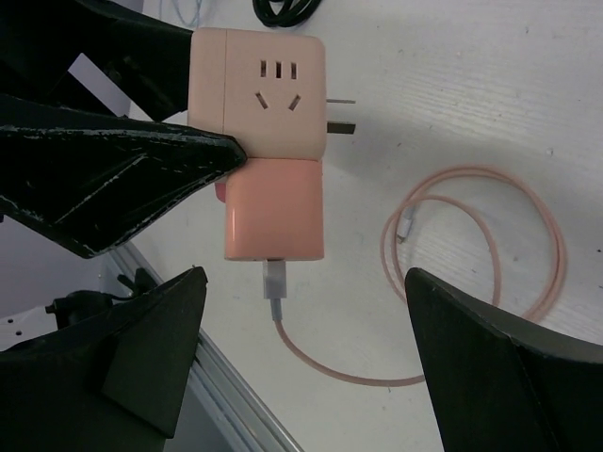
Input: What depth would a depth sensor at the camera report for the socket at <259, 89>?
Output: 149 millimetres
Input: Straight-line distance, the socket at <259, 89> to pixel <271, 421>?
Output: 362 millimetres
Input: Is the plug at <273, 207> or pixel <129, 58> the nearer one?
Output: the plug at <273, 207>
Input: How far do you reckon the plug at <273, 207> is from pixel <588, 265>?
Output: 179 millimetres
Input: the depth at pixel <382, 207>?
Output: 295 millimetres
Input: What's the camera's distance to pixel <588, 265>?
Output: 203 millimetres
